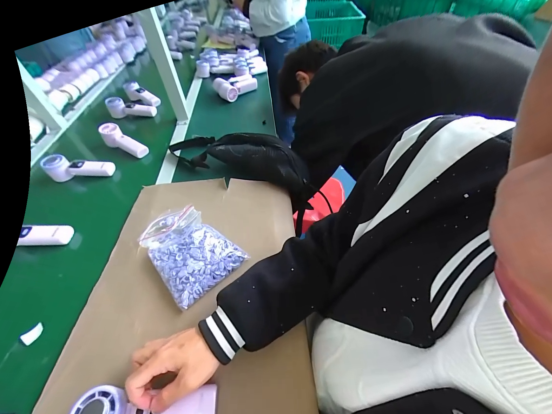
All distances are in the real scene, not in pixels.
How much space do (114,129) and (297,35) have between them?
1139 millimetres

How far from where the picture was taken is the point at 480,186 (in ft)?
0.591

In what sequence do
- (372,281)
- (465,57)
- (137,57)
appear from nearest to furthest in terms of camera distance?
1. (372,281)
2. (465,57)
3. (137,57)

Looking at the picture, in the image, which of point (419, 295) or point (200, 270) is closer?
point (419, 295)

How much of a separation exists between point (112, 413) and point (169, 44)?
1.578 metres

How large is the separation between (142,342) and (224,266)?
0.165 m

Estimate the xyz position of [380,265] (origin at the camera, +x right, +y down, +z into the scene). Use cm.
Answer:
(10.6, 5.9, 24.1)

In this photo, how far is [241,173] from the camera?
2.187 ft

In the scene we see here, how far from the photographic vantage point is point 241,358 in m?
0.367

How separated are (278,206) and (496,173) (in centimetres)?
43.9

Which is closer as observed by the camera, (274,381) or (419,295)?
(419,295)

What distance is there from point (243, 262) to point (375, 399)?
0.296 m

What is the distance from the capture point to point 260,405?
337 millimetres

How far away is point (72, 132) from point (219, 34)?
3.176ft

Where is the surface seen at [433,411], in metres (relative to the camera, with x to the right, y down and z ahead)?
(0.112, 0.145, 0.167)

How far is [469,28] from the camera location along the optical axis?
474 mm

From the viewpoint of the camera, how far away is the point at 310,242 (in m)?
0.389

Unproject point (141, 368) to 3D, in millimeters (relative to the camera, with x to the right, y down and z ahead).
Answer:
(-164, 197, 287)

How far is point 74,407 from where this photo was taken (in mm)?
281

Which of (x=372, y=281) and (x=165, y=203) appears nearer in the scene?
(x=372, y=281)

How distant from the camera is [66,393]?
33.0cm

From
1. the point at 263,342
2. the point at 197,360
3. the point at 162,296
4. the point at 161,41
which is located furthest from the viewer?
the point at 161,41

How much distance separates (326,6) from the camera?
207.1 cm
